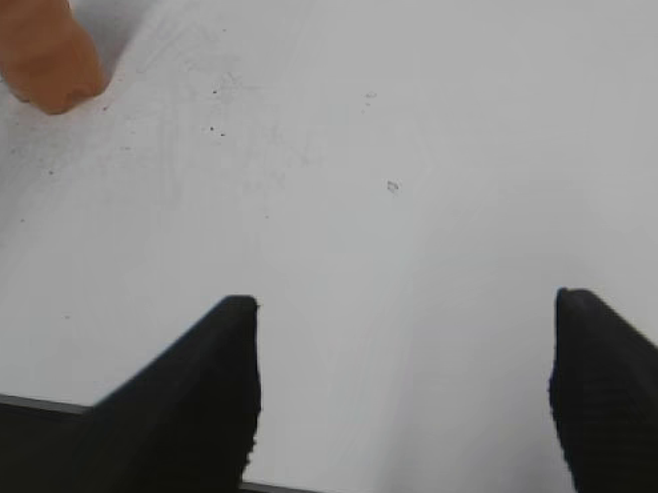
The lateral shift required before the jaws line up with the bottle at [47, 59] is 226 mm to the left.
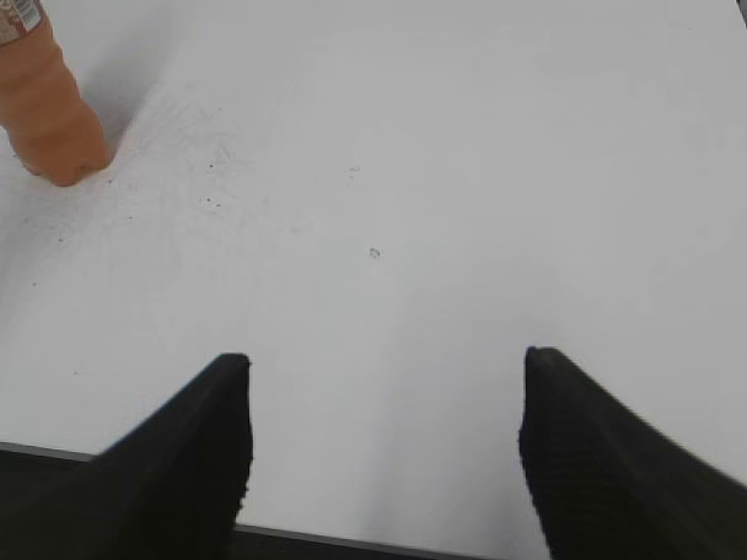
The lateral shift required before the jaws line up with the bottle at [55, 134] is 226 mm to the left.
